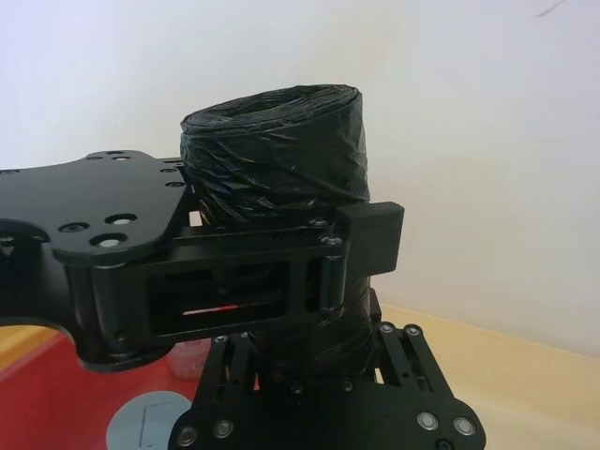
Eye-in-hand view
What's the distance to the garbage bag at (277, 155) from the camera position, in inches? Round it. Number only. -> 4
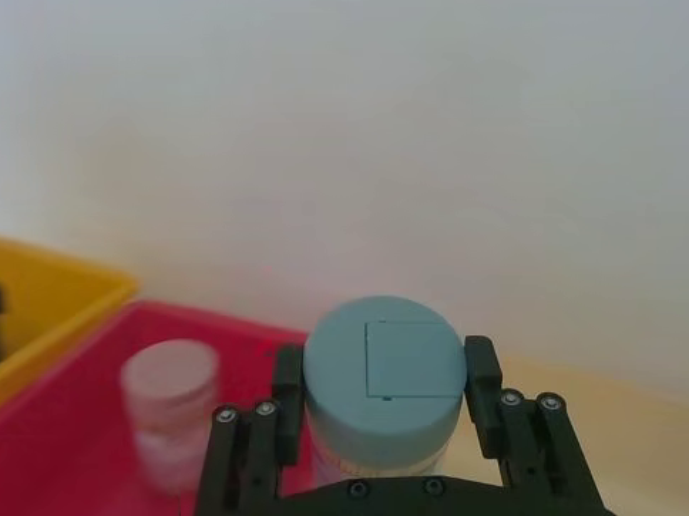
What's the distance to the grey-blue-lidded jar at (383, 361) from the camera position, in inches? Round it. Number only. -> 6
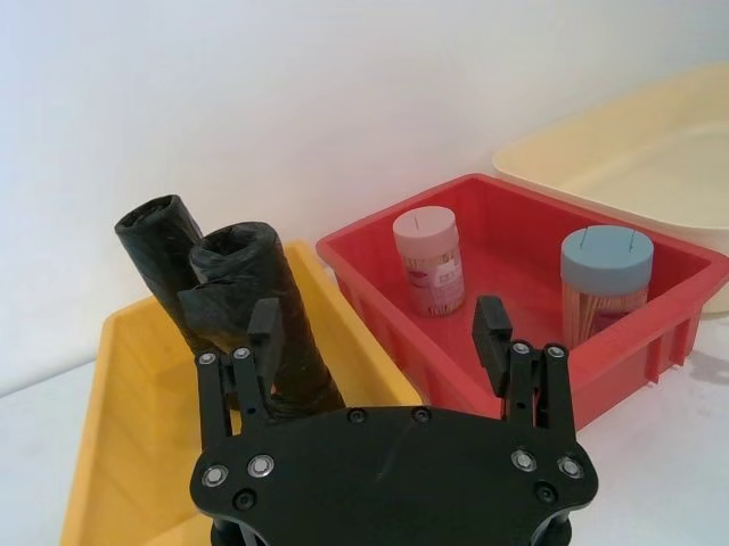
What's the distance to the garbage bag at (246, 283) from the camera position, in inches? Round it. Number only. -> 8
